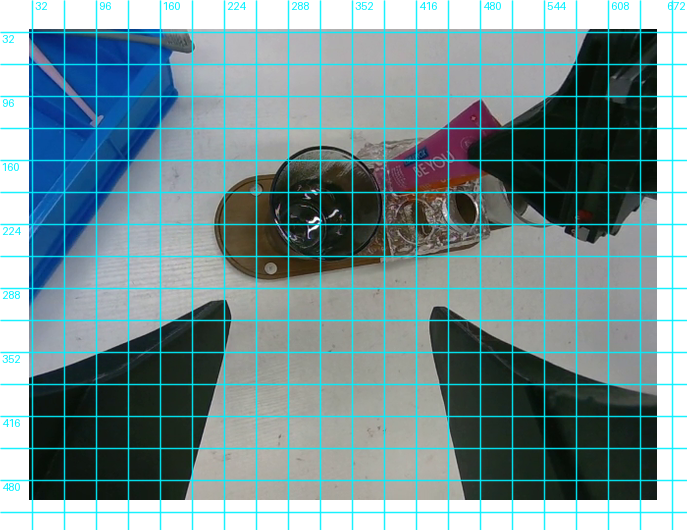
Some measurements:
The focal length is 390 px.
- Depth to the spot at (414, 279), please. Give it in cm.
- 44.1 centimeters
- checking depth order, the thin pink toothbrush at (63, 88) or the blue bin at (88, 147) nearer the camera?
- the blue bin
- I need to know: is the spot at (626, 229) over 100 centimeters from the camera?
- no
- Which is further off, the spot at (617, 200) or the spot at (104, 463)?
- the spot at (617, 200)
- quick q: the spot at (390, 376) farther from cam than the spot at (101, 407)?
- yes
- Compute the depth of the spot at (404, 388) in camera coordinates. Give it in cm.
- 42.9 centimeters
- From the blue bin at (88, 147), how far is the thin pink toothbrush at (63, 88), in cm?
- 11.0 centimeters
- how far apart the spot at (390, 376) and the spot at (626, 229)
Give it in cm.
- 41.3 centimeters
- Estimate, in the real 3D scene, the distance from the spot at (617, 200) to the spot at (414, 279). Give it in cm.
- 28.1 centimeters
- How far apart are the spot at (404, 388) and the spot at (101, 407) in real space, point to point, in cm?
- 39.0 centimeters
